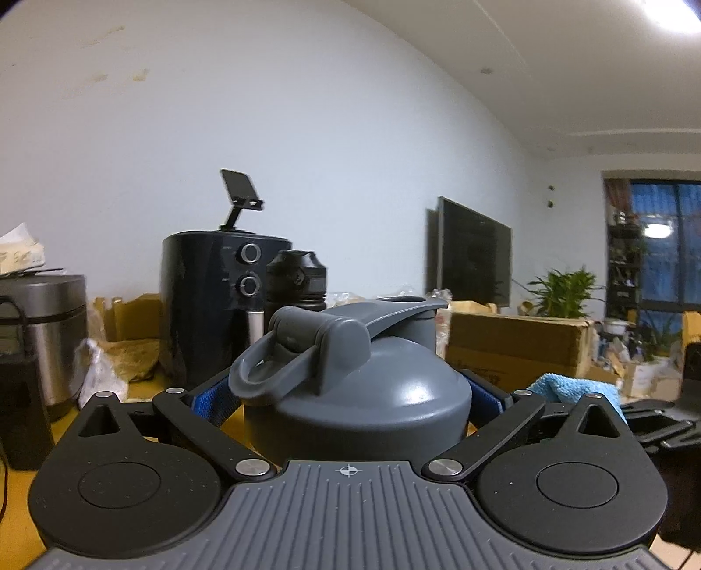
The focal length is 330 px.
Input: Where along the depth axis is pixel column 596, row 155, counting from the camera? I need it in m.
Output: 2.332m
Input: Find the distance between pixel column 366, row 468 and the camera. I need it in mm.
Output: 63mm
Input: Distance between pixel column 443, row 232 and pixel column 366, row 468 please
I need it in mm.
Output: 1617mm
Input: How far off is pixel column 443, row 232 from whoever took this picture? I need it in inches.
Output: 61.8in
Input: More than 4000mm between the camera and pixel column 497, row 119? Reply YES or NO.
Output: NO
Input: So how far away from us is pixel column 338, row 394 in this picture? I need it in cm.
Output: 8.9cm
